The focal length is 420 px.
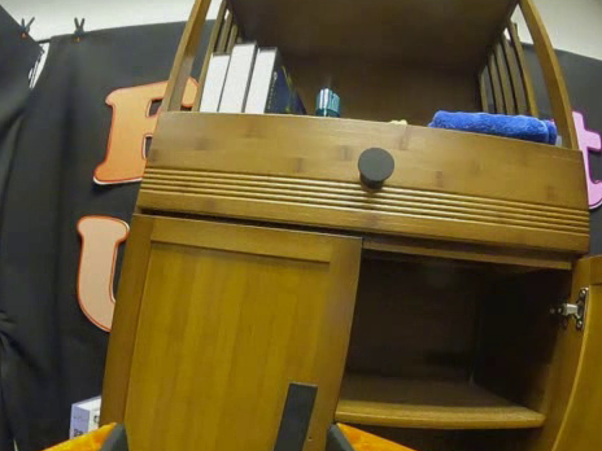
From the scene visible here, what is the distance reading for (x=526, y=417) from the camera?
0.416m

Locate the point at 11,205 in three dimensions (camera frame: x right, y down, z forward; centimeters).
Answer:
(-79.6, -6.7, 94.7)

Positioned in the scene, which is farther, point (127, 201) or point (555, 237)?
point (127, 201)

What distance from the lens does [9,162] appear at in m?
0.966

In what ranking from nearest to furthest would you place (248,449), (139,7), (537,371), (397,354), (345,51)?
(248,449) → (537,371) → (397,354) → (345,51) → (139,7)

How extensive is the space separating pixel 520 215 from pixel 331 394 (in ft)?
1.026

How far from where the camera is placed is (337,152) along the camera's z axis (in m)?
0.483

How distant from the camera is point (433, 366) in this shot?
0.750 meters

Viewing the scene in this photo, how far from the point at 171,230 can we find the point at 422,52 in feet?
2.457

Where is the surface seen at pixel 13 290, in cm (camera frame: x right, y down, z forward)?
(-76.8, 20.5, 91.5)

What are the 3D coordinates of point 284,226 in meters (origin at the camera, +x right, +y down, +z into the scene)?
(-0.018, 0.001, 0.474)

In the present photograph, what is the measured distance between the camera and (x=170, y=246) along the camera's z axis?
0.471 meters

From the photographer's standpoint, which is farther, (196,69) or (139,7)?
(139,7)

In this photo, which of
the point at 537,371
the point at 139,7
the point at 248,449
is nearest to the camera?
the point at 248,449

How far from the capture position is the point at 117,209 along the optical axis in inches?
36.83

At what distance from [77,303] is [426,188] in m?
0.903

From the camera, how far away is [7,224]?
93.5 centimetres

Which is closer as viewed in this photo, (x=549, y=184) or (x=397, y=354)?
(x=549, y=184)

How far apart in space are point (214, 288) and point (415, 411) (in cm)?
31.0

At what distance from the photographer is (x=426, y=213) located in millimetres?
452

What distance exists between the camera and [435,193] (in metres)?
0.458

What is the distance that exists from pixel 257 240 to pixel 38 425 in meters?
1.039

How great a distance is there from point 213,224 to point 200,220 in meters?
0.020
